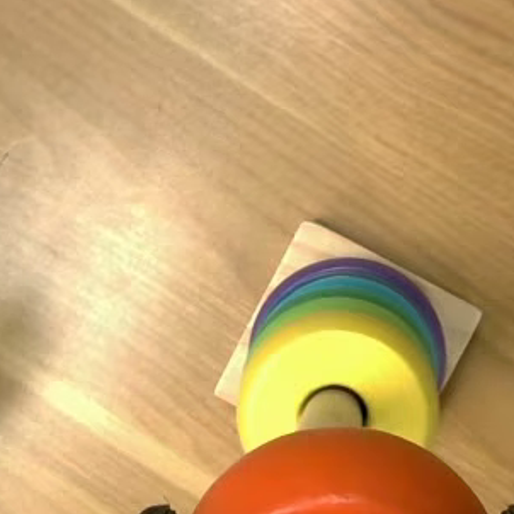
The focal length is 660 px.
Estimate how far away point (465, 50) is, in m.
0.283
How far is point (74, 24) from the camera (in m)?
0.287
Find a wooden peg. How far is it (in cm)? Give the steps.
Position in the image: (332, 405)
Edge pixels: (302, 409), (362, 405)
Apparent size = sqrt((362 - 302)^2 + (409 - 405)^2) = 60 px
Actual size: about 1.4 cm
Depth = focal length * actual size / apparent size = 660 * 1.4 / 60 = 15.4 cm
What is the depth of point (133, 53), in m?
0.287
